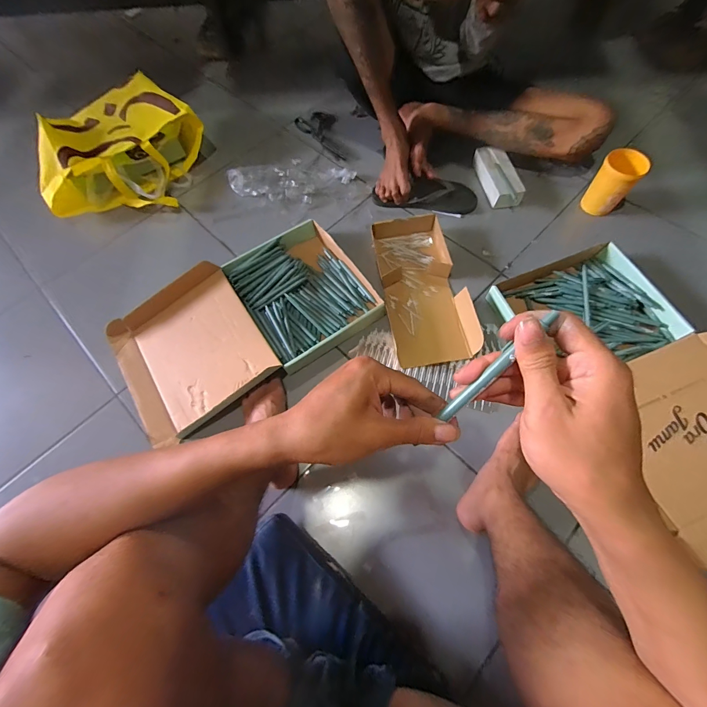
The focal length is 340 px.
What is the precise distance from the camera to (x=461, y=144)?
0.916 metres

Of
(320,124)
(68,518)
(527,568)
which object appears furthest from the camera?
(320,124)

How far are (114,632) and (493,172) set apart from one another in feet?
3.418

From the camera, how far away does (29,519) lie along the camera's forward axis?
0.243 metres

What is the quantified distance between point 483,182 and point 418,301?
0.394 metres

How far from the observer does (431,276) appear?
791 millimetres

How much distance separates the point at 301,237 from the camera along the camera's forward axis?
2.756ft

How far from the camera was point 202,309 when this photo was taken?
746 millimetres

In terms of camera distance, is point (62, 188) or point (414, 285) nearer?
point (414, 285)

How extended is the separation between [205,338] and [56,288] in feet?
1.439

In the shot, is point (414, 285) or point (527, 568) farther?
point (414, 285)

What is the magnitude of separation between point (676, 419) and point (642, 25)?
4.578 ft

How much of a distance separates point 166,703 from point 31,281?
3.301 ft

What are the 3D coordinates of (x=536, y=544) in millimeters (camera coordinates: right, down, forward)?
(204, 214, 377)

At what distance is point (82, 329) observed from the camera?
2.598 feet

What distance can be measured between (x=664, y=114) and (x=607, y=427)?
1307 mm

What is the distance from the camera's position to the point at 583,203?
84.6 centimetres

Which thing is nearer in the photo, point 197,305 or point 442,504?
point 442,504

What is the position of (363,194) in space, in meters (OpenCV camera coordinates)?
(0.028, -0.435, 0.923)

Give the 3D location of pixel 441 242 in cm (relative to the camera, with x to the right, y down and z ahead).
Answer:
(21.2, -26.8, 81.1)

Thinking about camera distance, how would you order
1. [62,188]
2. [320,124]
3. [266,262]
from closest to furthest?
[266,262]
[62,188]
[320,124]

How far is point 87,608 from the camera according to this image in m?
0.191

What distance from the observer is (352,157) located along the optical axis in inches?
38.06
